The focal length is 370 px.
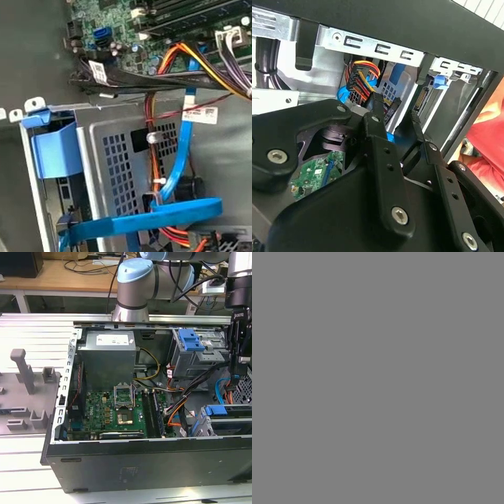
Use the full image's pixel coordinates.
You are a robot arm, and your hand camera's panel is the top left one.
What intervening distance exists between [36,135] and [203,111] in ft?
0.39

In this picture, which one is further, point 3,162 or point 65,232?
point 3,162

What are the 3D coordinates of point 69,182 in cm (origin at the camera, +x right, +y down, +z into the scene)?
(-3.3, 3.3, 21.6)

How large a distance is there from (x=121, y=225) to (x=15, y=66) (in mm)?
183

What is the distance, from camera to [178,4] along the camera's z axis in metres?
0.30

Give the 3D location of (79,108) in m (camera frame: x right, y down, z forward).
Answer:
(-0.027, -0.010, 0.222)

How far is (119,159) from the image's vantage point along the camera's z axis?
245mm

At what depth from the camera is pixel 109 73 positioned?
273mm

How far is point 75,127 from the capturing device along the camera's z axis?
22.2 centimetres

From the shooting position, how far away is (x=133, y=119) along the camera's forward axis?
0.27 m

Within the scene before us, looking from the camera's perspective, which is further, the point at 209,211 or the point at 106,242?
the point at 106,242

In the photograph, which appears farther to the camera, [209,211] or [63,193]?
[63,193]

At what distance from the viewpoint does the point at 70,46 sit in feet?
1.20

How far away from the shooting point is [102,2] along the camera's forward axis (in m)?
0.35

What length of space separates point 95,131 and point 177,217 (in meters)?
0.08

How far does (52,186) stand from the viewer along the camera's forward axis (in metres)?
0.22

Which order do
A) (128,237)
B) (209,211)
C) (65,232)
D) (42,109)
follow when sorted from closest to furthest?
(65,232)
(209,211)
(42,109)
(128,237)

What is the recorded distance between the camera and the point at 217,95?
0.934 feet

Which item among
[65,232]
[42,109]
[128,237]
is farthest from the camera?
[128,237]

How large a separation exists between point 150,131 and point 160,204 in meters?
0.05

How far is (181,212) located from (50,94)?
7.66 inches

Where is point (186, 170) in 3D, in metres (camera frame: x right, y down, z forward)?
(0.052, 0.038, 0.314)

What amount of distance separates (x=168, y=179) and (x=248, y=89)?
0.286 ft
